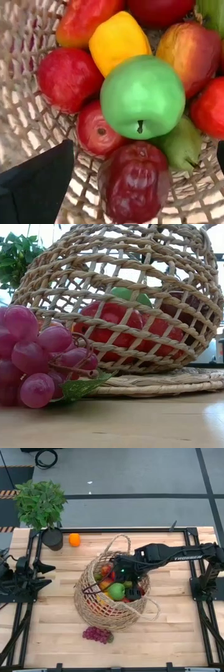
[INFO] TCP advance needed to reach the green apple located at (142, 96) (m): 0.072
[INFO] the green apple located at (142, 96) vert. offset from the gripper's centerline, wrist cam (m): up by 0.008
